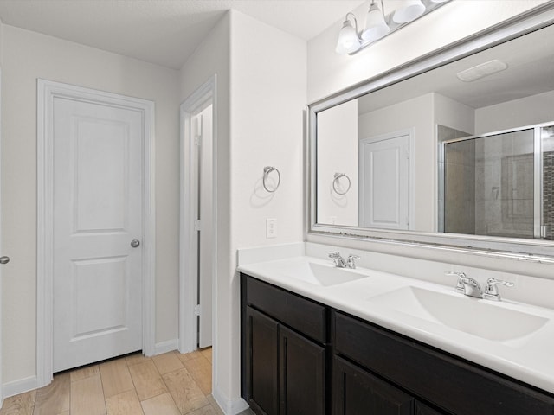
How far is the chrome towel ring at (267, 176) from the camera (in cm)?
192.6
